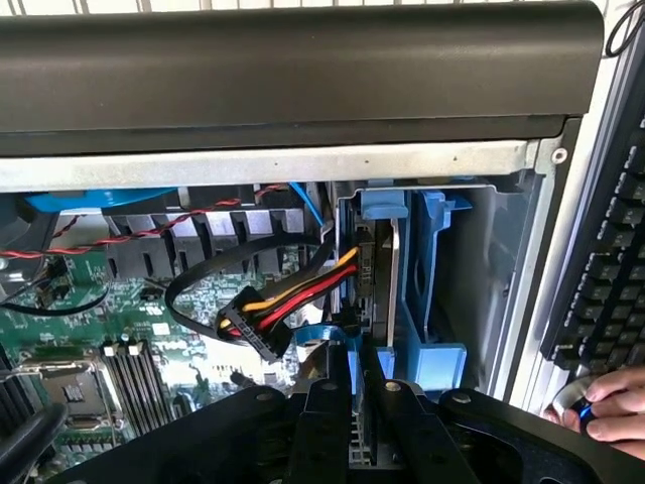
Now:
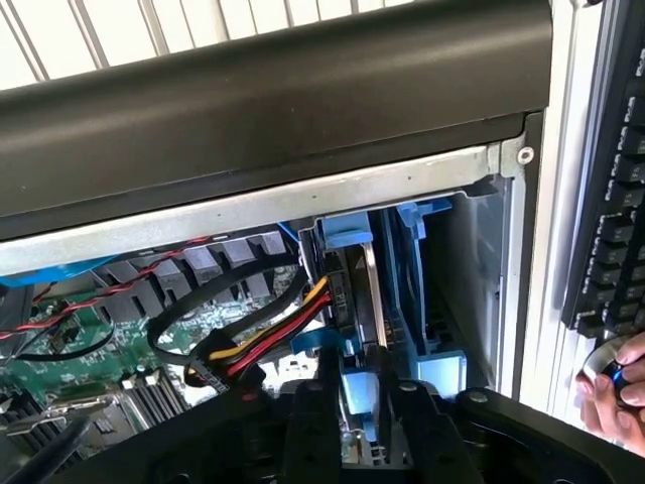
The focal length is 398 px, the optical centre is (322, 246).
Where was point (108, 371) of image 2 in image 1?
[89, 336]
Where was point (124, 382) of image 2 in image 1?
[106, 348]
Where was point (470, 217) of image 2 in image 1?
[486, 220]
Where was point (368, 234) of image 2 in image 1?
[404, 209]
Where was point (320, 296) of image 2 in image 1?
[349, 265]
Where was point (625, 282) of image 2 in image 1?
[604, 320]
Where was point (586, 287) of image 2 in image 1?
[568, 320]
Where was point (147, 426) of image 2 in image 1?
[118, 400]
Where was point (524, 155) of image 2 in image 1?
[558, 156]
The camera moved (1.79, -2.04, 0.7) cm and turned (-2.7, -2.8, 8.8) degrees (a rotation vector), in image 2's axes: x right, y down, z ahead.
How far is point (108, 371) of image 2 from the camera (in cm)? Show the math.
Match in image 1: (89, 336)
Lens distortion: small
With the camera's turn undone = (89, 336) rotated by (2.7, 2.8, -8.8) degrees = (131, 346)
Shift in y = 346 - 371 = -25 px
Pixels from centre = 346 - 246 = 100 px
Depth = (focal length × move down - pixels from centre × move ahead) / shift = (398 × (-2.04) - 100 × 0.7) / (-25) = (-811.92 - 70) / (-25) = -881.92 / (-25) = 35.3 cm
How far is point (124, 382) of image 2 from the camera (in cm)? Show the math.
Match in image 1: (106, 348)
Lens distortion: small
With the camera's turn undone = (106, 348) rotated by (2.7, 2.8, -8.8) degrees = (149, 355)
Shift in y = 355 - 382 = -27 px
Pixels from centre = 355 - 246 = 109 px
Depth = (focal length × move down - pixels from centre × move ahead) / shift = (398 × (-2.04) - 109 × 0.7) / (-27) = (-811.92 - 76.3) / (-27) = -888.22 / (-27) = 32.9 cm
